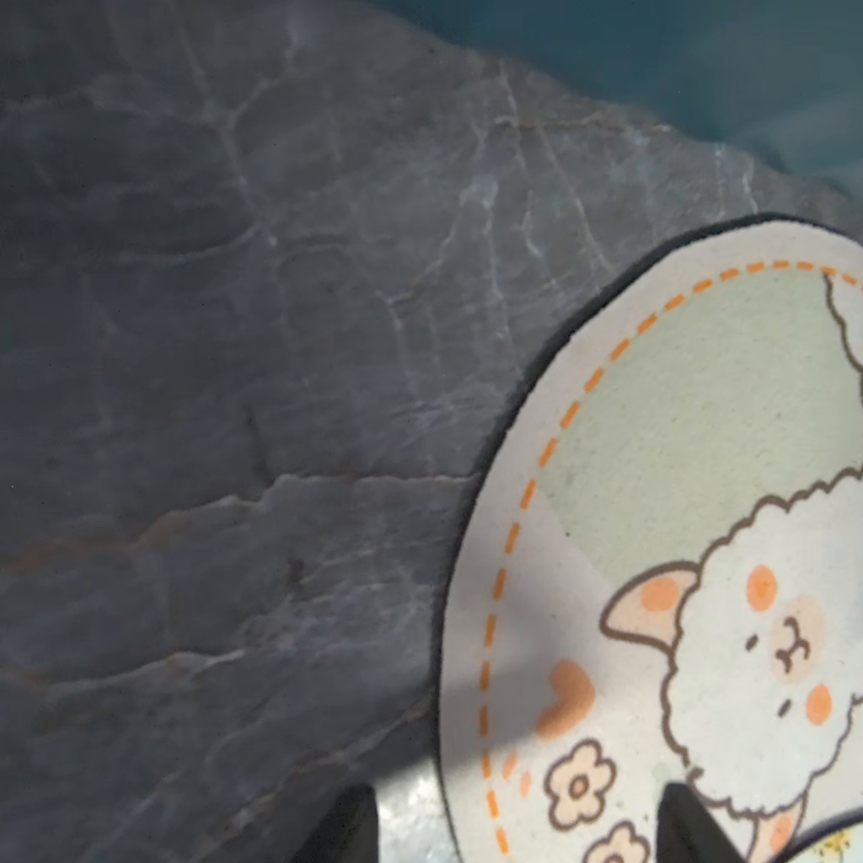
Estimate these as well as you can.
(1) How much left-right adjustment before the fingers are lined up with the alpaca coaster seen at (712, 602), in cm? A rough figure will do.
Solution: right 5 cm
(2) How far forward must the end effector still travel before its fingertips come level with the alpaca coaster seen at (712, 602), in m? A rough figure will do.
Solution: about 0.04 m
